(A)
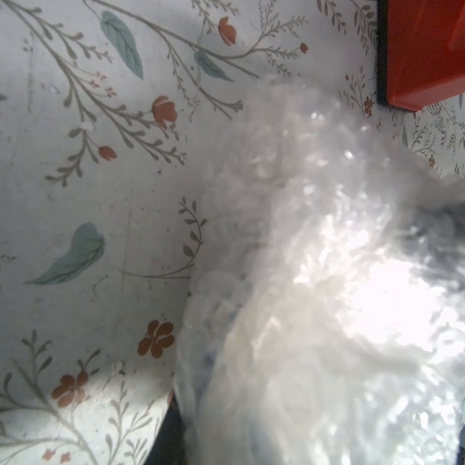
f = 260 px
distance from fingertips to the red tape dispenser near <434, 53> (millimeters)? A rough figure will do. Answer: 240
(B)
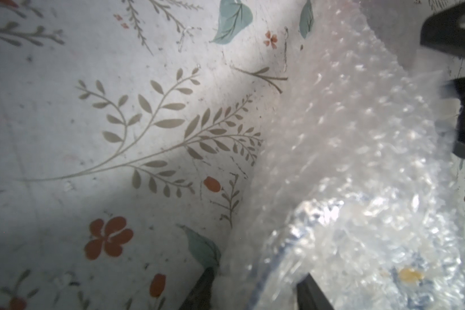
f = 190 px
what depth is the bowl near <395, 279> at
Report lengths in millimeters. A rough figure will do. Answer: 106
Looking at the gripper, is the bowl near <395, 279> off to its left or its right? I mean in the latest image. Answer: right
